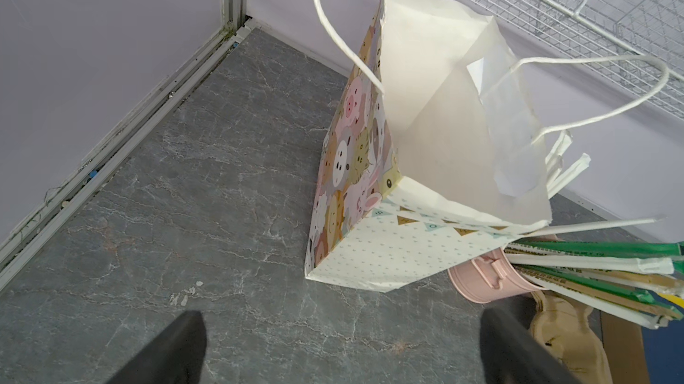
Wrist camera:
[request] Relative to the fingertips, is the gift bag @ (392, 259) or the straw wrappers @ (585, 263) nearer?
a: the straw wrappers
b: the gift bag
[reply] b
